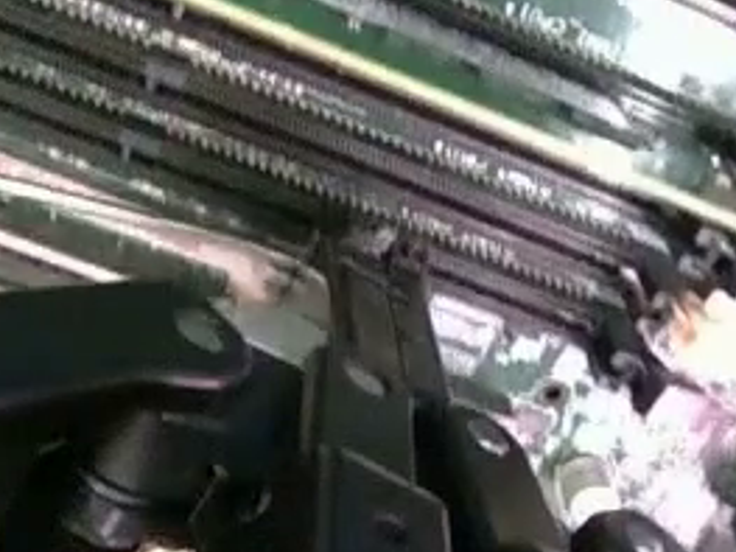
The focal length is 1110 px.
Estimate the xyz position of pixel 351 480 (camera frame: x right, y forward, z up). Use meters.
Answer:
(-0.002, 0.095, -0.018)

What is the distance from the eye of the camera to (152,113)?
14.6 cm

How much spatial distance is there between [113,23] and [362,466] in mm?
72

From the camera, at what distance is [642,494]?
0.183m

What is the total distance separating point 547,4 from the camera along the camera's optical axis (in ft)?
0.472

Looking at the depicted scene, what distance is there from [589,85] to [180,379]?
0.217 feet

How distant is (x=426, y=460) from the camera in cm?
11.9

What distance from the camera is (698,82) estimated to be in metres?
0.150

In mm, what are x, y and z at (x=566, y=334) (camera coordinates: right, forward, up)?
(28, 162, -9)

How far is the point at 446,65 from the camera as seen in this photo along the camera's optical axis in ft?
0.400

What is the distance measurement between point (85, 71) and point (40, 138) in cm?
1.2

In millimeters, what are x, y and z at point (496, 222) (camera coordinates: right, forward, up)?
(17, 154, 7)

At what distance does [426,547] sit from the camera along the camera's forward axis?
9.1cm

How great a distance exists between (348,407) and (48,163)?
0.205 ft

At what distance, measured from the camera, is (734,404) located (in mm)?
175

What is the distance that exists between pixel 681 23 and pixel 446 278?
0.045 metres

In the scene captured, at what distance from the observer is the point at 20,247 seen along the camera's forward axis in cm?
15.2

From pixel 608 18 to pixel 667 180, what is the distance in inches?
1.25
